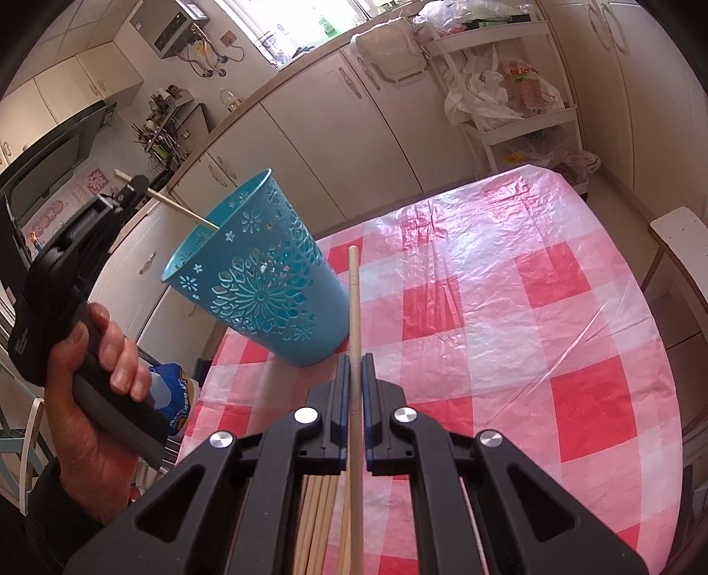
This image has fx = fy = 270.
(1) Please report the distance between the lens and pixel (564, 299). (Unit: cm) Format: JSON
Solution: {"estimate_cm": 16.0}
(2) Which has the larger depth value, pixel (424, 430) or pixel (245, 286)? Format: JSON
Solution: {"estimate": "pixel (245, 286)"}
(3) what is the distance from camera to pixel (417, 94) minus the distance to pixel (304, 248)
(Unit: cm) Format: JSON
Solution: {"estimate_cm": 51.5}
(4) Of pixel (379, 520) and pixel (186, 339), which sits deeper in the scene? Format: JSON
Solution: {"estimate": "pixel (186, 339)"}
